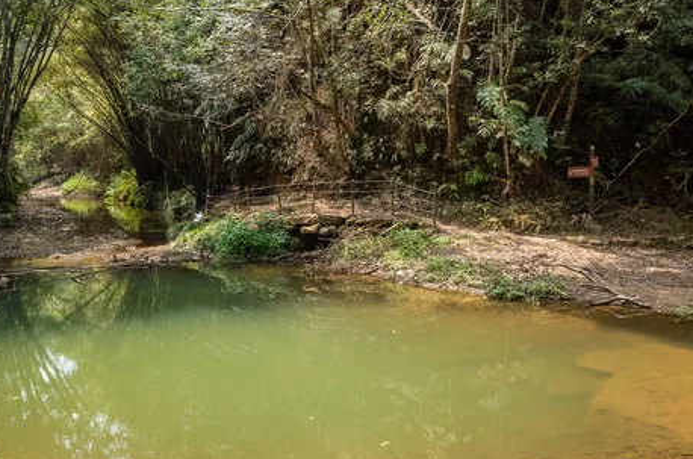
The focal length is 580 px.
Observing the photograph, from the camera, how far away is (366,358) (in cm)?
788

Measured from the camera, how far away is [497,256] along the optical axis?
11.7 metres

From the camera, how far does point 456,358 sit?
7731 millimetres

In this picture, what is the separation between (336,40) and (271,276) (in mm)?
7612

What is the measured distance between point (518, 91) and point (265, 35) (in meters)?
6.58

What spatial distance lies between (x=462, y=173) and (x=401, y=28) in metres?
4.02

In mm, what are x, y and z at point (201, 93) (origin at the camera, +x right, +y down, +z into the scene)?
(-4101, -3864, 16296)

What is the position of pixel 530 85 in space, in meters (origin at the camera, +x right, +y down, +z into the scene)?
(4.50, -3.52, 14.23)

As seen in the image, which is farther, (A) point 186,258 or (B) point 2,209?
(B) point 2,209

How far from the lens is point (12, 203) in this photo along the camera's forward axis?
20.1 m

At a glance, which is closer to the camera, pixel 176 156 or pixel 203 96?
pixel 203 96

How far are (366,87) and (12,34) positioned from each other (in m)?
10.9

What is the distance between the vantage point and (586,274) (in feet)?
34.5

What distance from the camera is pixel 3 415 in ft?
20.2

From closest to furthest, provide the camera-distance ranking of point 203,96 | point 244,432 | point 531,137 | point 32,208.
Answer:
point 244,432 → point 531,137 → point 203,96 → point 32,208

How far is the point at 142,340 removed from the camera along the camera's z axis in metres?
8.71

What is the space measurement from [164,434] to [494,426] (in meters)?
3.30

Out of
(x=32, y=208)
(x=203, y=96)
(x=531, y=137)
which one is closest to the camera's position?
(x=531, y=137)

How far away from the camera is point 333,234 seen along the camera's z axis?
1418 centimetres

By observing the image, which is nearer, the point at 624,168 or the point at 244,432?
the point at 244,432

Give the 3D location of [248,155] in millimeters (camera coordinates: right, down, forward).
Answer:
(-3393, -2576, 19978)

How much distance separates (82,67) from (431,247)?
57.6ft

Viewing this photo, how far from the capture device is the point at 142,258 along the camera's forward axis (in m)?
14.1
